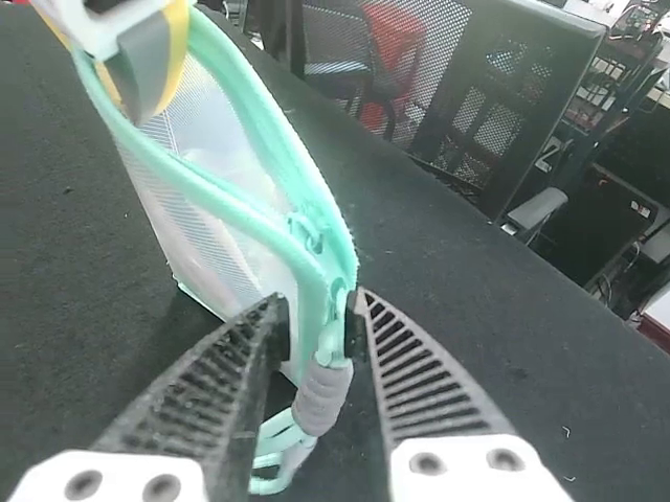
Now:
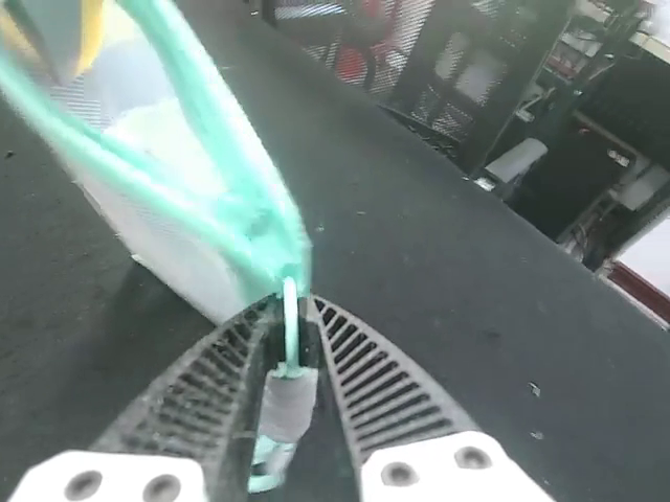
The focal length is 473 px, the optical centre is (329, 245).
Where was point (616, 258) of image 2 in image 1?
[643, 311]
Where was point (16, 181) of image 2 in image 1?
[73, 216]
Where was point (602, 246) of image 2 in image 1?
[627, 299]
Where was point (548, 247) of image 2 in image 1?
[572, 290]
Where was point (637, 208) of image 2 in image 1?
[662, 261]
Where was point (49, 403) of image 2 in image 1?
[99, 418]
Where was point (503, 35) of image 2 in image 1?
[520, 89]
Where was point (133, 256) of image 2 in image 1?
[178, 285]
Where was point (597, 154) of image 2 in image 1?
[618, 205]
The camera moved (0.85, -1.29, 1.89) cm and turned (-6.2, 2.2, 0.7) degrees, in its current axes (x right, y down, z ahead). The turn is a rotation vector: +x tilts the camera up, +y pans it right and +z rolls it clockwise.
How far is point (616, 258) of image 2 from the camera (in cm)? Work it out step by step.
Same point in image 1: (643, 311)
Lens distortion: small
With the camera's turn undone = (643, 311) rotated by (6.2, -2.2, -0.7) degrees = (615, 255)
Parallax in y = 255 − 258 = -3 px, too small to triangulate
Depth ≈ 148.3 cm
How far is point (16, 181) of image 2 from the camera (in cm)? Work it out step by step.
Same point in image 1: (73, 216)
Lens distortion: small
With the camera's turn undone = (73, 216) rotated by (6.2, -2.2, -0.7) degrees = (45, 166)
Parallax in x = 45 − 16 = 29 px
Pixels from centre = 45 − 329 = -284 px
Depth = (focal length × move right − pixels from centre × move ahead) ÷ parallax = (473 × 0.85 − (-284) × 1.89) ÷ 29 = (402.05 − (-536.76)) ÷ 29 = 938.81 ÷ 29 = 32.4 cm
